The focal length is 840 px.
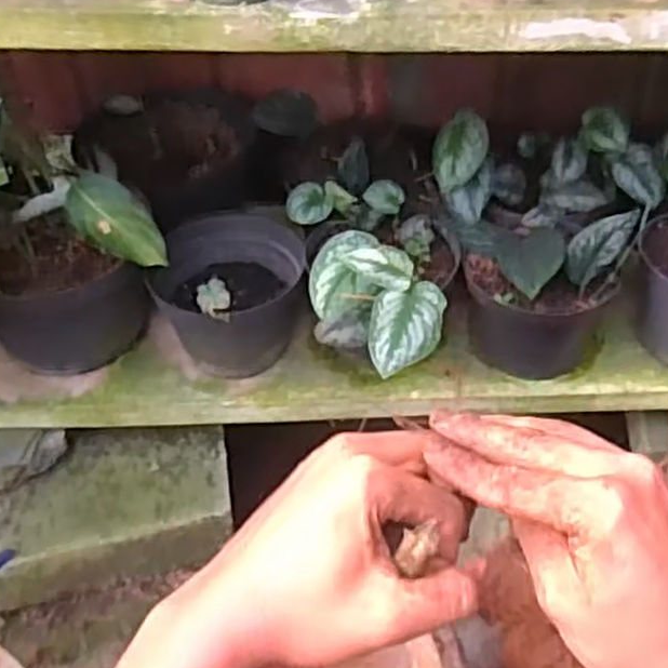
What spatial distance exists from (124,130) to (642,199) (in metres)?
0.682

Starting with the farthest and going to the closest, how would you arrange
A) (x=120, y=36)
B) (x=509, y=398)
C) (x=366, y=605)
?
1. (x=509, y=398)
2. (x=120, y=36)
3. (x=366, y=605)

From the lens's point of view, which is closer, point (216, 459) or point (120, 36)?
point (120, 36)

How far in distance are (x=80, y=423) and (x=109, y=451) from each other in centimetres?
8.6

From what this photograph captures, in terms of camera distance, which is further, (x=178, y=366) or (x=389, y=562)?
(x=178, y=366)

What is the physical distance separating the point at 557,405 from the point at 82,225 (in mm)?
546

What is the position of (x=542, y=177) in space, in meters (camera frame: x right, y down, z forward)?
(0.260, -0.196, 1.008)

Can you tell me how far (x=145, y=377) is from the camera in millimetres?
992

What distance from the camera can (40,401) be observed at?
98.5cm

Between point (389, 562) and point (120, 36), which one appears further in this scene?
point (120, 36)

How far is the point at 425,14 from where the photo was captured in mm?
642

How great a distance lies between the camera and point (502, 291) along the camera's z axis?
3.016 ft

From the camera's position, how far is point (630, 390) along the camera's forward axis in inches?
36.94

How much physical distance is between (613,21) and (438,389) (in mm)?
457

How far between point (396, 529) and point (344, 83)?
980 millimetres

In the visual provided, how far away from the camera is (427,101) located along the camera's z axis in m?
1.257

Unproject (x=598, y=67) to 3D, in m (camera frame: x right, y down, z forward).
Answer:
(0.389, -0.393, 1.173)

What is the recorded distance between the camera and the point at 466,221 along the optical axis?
94.9 cm

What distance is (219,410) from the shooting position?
3.140ft

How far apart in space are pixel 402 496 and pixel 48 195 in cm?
63.9

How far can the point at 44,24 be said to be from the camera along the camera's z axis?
25.82 inches

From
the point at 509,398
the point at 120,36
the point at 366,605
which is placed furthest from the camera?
the point at 509,398

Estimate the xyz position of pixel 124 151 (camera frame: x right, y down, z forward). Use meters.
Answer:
(-0.279, -0.250, 1.143)
